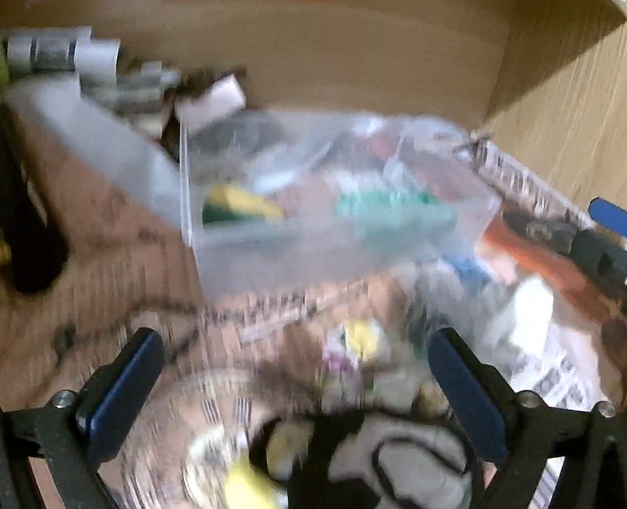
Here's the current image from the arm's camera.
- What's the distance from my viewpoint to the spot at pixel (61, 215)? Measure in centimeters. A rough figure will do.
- About 22cm.
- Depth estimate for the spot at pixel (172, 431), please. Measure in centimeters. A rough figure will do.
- Around 15cm.
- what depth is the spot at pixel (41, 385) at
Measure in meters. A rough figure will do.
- Somewhere near 0.14m.
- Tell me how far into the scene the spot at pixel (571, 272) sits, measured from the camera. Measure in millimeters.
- Estimated at 298mm.
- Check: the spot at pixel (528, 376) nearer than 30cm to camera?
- Yep
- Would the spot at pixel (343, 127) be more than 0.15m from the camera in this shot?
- Yep
